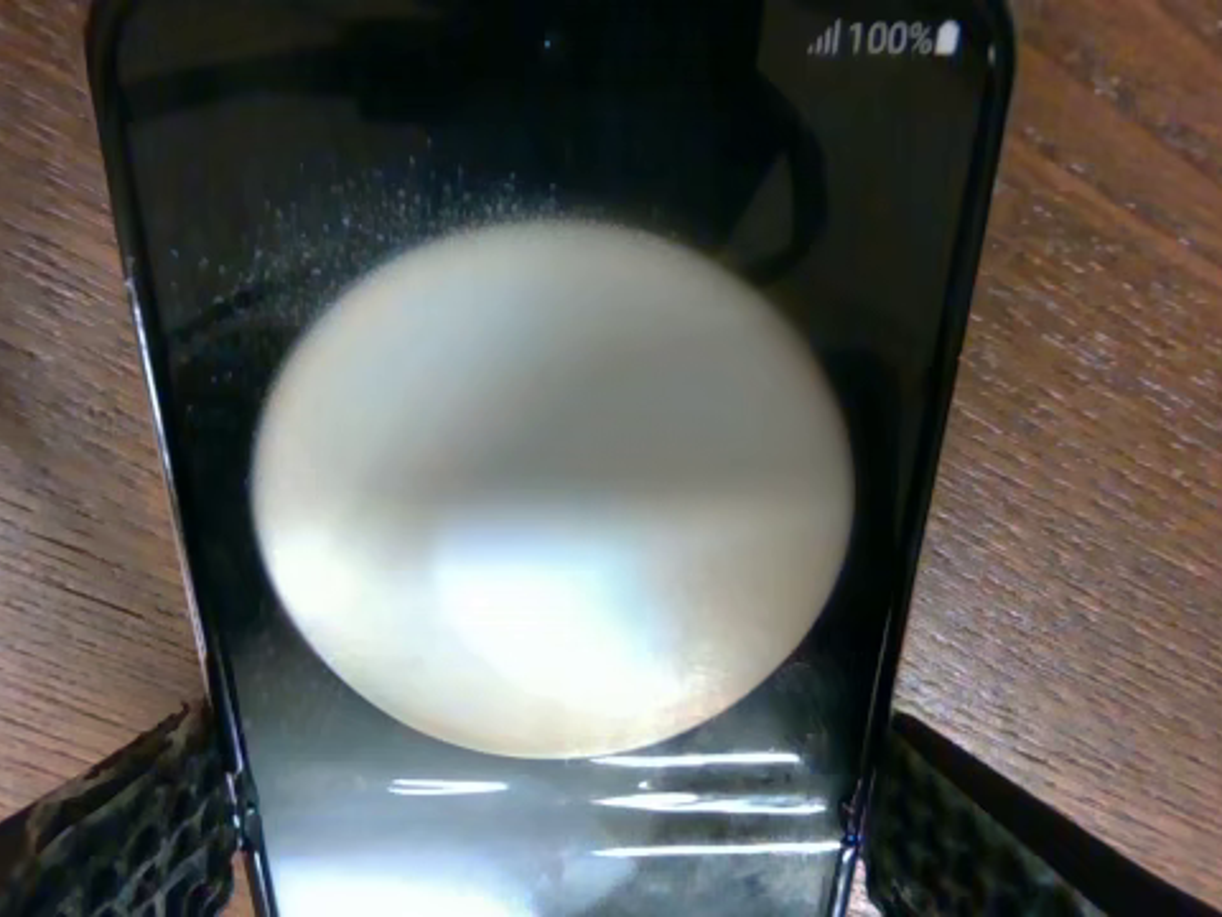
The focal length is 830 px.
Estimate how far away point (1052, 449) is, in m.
0.086
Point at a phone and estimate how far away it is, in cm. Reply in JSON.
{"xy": [765, 128], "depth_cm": 6.4}
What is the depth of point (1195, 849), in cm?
10.7
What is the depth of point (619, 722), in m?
0.084
